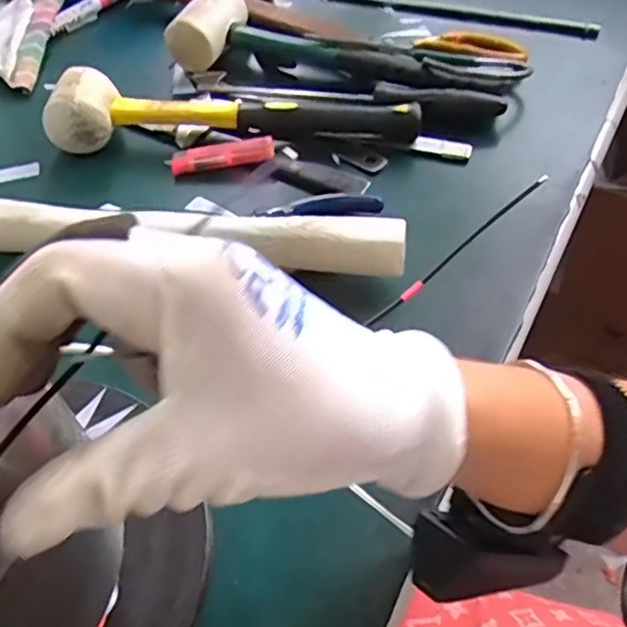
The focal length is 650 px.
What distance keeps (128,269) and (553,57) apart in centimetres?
52.3

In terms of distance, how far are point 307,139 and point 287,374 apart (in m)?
0.366

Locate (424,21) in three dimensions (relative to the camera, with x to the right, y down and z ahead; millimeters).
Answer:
(107, -281, 629)

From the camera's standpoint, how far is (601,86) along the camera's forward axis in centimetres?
55.4

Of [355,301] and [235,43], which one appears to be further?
[235,43]

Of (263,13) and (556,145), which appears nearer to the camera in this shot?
(556,145)

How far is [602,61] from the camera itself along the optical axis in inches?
23.23

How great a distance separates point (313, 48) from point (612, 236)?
0.631 metres

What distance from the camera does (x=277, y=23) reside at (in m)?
0.594

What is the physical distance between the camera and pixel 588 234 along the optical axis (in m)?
1.004

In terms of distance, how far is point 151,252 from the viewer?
0.567ft

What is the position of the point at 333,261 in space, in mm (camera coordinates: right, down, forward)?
(12, -32, 406)

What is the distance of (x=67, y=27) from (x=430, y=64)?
35.5 centimetres

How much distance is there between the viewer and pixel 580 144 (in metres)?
0.537

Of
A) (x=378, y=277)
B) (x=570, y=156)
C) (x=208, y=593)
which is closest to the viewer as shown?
(x=208, y=593)

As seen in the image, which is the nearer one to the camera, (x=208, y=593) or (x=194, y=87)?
(x=208, y=593)

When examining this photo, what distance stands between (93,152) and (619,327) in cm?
91.1

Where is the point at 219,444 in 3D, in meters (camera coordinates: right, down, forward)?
(-0.025, 0.035, 0.174)

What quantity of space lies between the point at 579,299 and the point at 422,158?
69.2 cm

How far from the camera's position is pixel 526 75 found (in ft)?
1.758

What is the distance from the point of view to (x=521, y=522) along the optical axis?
248 millimetres

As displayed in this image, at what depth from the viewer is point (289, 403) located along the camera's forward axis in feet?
0.582

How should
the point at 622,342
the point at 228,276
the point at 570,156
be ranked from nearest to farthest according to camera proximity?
the point at 228,276, the point at 570,156, the point at 622,342
